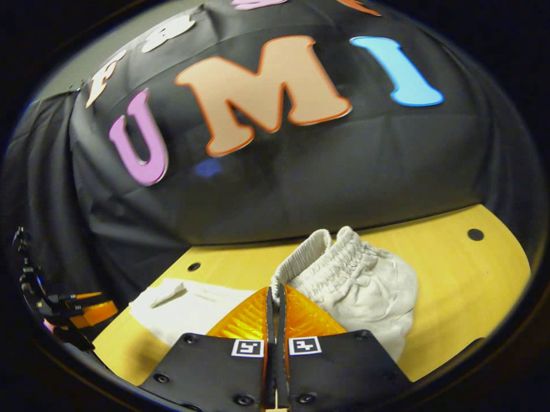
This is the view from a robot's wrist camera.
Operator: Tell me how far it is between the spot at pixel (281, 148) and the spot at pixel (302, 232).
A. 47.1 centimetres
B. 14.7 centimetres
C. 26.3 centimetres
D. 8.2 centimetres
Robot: C
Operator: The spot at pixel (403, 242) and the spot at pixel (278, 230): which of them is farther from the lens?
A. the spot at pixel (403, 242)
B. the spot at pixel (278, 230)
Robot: B
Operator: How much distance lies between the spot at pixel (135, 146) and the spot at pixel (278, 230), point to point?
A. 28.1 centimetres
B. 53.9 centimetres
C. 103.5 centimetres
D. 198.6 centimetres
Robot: B
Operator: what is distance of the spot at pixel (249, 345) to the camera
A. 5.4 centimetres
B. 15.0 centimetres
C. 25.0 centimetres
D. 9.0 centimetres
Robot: A
